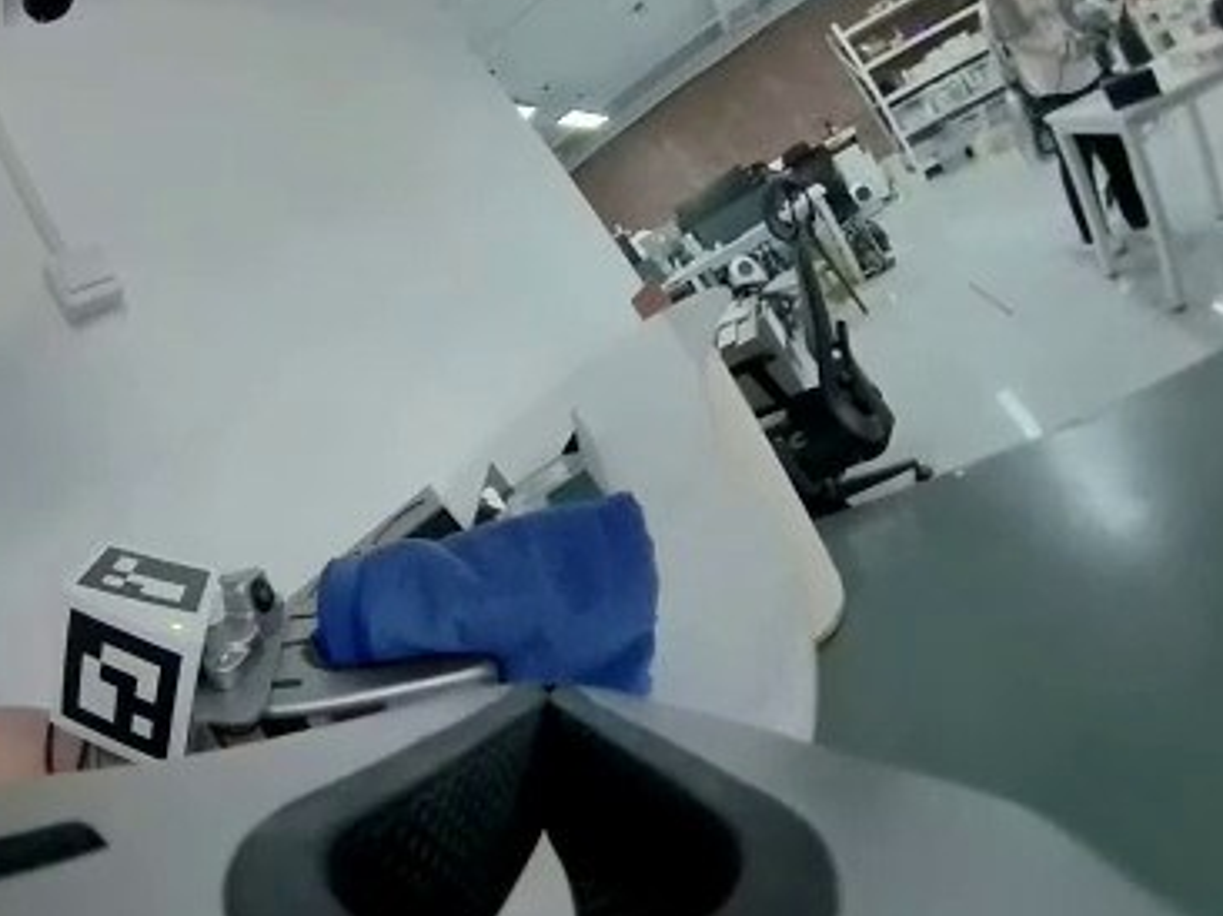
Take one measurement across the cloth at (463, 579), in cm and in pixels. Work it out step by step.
Actual span ≈ 16.2 cm
Edges: (327, 567), (657, 597)
Apparent span = √((657 - 327)² + (597 - 567)²) = 331 px
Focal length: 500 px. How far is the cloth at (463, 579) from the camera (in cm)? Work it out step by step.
Distance from the camera = focal length · actual span / apparent span = 500 · 16.2 / 331 = 24.5 cm
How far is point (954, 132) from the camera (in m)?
3.689
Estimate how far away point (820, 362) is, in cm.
125.2
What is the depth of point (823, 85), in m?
4.134
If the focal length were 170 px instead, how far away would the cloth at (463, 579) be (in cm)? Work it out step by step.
Distance from the camera = focal length · actual span / apparent span = 170 · 16.2 / 331 = 8.3 cm
